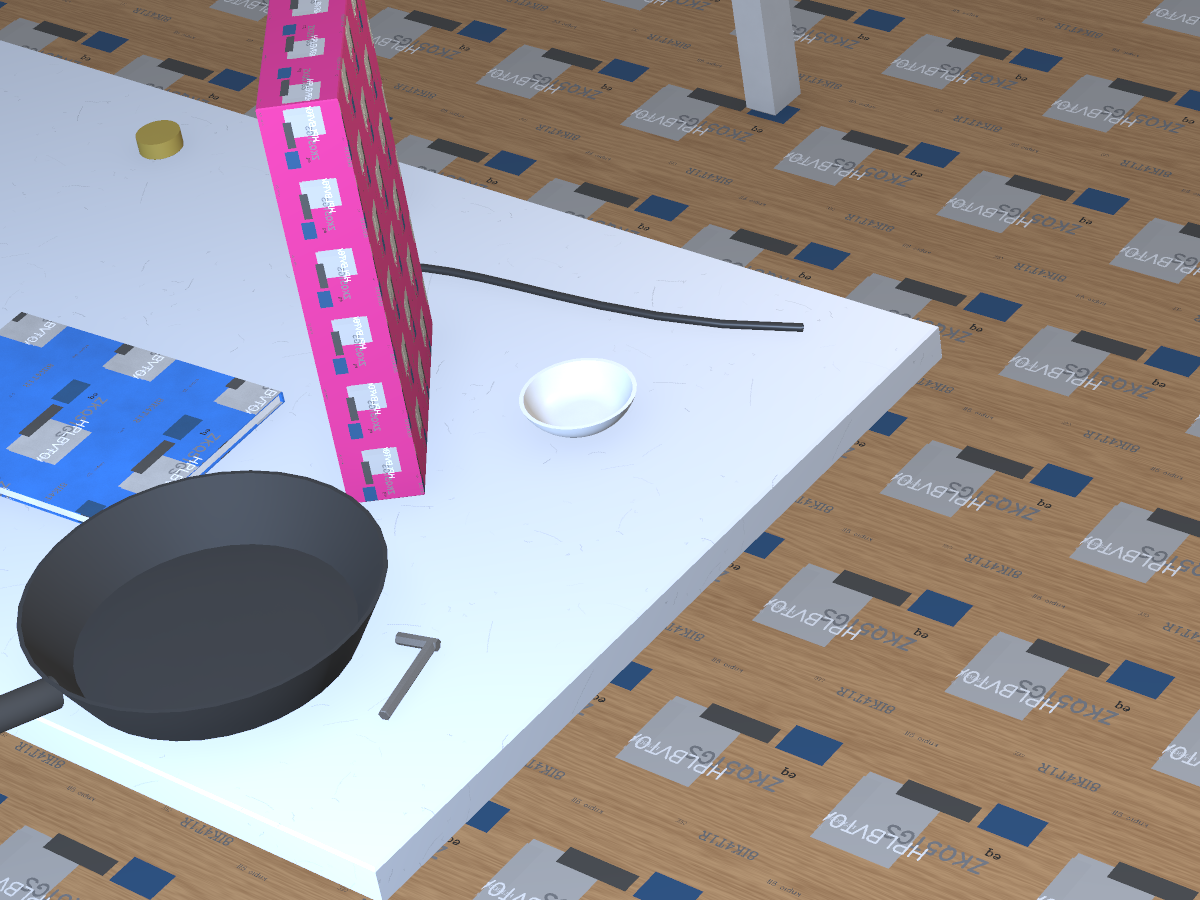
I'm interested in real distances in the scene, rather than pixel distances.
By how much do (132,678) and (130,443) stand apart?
0.812 ft

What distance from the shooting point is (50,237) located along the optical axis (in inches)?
108.20

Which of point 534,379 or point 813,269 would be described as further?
point 813,269

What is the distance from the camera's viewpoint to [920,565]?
3.373 metres

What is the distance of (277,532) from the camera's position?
2394 mm

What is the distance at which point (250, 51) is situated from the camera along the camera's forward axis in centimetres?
431.5

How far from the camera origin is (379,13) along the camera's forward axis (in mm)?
4343

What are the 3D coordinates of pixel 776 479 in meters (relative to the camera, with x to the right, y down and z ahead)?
(0.116, 0.019, 2.382)

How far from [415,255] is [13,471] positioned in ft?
1.034

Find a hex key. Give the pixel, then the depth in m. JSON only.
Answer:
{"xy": [412, 670], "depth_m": 2.268}

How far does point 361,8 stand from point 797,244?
147.1 cm

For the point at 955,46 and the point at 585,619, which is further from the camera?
the point at 955,46

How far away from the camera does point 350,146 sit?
226.7cm

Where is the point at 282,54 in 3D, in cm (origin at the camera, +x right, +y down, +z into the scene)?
(-20.0, -25.0, 229.0)

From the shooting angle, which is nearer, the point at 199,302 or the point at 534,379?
the point at 534,379

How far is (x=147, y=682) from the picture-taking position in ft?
7.552

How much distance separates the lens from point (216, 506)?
2401 mm

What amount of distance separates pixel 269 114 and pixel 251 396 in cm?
33.3
